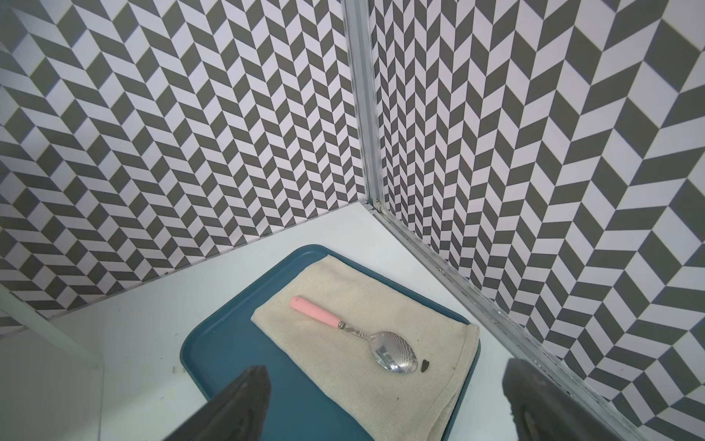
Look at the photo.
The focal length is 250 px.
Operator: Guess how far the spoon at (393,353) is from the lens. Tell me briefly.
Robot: Approximately 27.1 cm.
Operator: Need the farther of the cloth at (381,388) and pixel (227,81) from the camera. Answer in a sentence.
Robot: Pixel (227,81), it's more distant.
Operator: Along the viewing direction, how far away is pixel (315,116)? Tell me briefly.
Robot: 46.4 cm.
